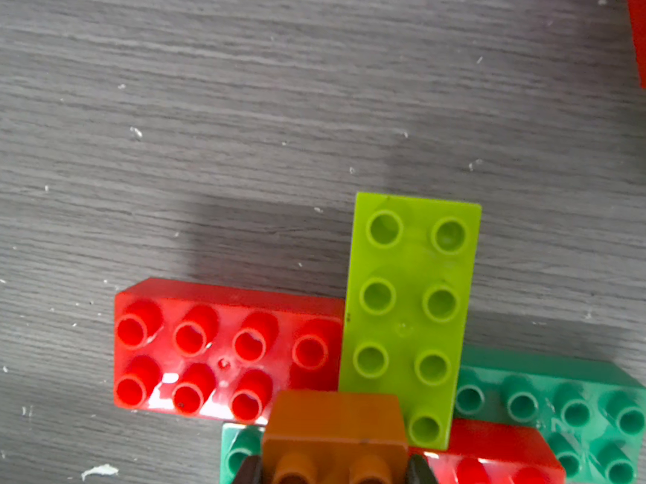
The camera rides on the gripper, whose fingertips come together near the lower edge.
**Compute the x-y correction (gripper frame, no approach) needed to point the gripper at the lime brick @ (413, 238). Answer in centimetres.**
The sideways and vertical offset from the gripper's axis to the lime brick @ (413, 238) is 1.8 cm to the right and 4.3 cm up.

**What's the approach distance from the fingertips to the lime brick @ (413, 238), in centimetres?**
It's 2.9 cm.

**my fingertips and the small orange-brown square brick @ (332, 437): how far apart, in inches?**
The small orange-brown square brick @ (332, 437) is 0.7 in away.

